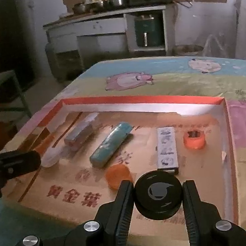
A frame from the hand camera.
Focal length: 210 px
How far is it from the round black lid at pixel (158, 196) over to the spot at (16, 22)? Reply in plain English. Estimated: 301.1cm.
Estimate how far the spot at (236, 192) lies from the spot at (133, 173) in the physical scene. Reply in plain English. My estimate is 12.5cm.
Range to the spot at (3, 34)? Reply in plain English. The spot at (3, 34) sits about 218.5cm away.
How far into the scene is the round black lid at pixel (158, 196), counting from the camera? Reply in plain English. Approximately 11.3cm.
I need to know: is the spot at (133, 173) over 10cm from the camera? Yes.
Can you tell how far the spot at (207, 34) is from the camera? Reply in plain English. About 180.0cm from the camera.
